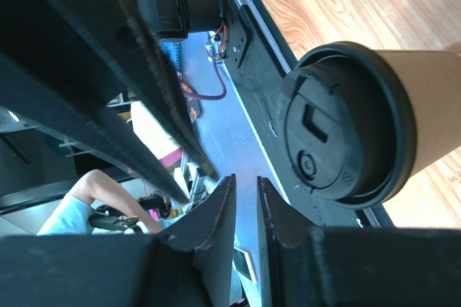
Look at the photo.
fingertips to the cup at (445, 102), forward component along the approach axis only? 0.7 inches
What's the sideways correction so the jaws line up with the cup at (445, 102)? 3.7 inches right
